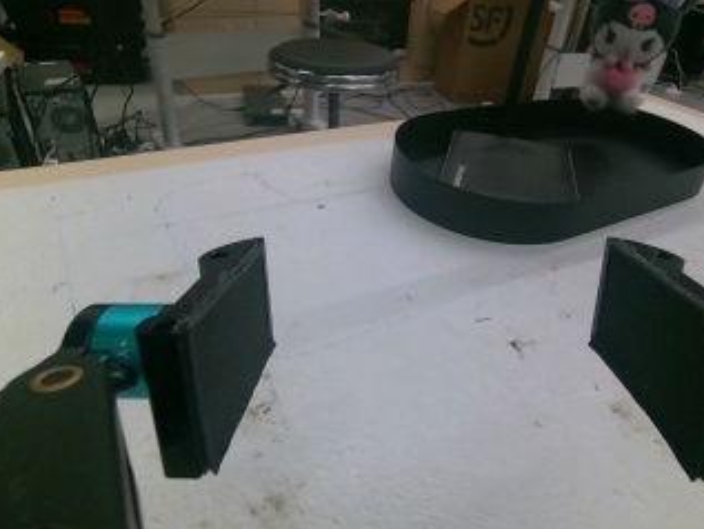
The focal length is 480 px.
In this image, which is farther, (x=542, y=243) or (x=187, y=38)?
(x=187, y=38)

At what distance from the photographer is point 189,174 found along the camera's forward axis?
348 mm

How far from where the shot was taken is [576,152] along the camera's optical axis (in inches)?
17.06

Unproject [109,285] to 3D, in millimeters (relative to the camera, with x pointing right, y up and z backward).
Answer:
(-118, -10, -247)

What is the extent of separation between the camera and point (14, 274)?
251mm

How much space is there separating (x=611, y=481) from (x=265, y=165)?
0.297m

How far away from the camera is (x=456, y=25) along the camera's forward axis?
2448 millimetres

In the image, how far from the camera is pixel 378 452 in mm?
177

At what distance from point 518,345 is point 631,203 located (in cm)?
17.0

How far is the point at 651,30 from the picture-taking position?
377mm

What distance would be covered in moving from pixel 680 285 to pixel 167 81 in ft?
5.906

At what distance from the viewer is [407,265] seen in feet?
0.894

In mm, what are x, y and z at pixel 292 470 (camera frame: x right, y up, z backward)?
(-21, -72, -171)

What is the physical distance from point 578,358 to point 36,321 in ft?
0.811

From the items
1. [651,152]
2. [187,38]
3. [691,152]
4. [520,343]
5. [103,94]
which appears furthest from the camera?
[103,94]

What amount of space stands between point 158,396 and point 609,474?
0.549 feet

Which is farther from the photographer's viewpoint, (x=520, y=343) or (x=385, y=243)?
(x=385, y=243)

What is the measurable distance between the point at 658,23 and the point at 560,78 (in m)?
1.991

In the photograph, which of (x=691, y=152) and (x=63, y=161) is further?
(x=63, y=161)

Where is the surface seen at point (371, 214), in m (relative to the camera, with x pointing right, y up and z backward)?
(0.014, 0.033, -0.317)

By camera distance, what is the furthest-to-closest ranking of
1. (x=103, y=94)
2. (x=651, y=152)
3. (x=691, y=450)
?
(x=103, y=94) > (x=651, y=152) > (x=691, y=450)

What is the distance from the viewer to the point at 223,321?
0.087m

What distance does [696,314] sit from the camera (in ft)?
0.232
